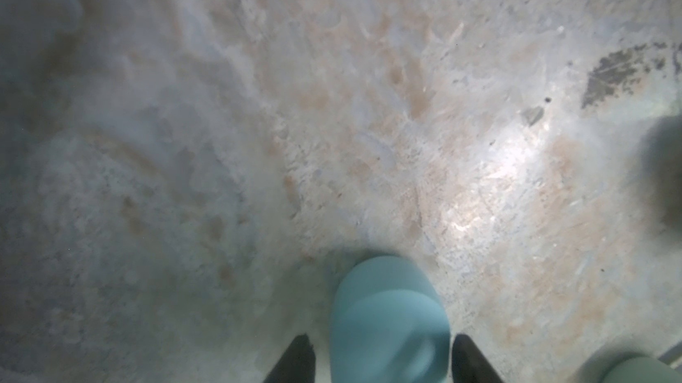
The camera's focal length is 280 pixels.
Q: I need to know whether the headset case near (389, 342) is less than 1 inch from the hand's fingertips.
[A] Yes
[B] No
A: [A]
